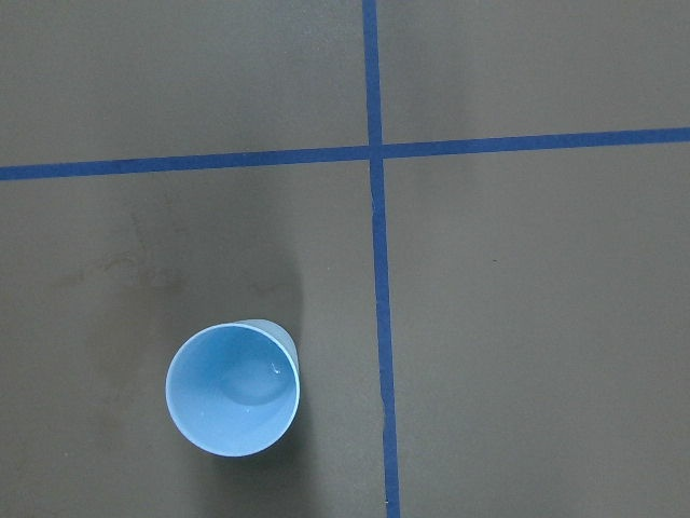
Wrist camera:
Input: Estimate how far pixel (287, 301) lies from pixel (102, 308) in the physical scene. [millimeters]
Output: 136mm.
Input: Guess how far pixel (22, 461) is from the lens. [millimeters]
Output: 371mm.
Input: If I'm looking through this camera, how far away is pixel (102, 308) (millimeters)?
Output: 366mm.
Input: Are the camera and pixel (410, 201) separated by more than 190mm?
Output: Yep.
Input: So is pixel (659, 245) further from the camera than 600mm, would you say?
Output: Nope.
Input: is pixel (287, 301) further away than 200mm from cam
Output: Yep.
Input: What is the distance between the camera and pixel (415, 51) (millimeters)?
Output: 357mm.
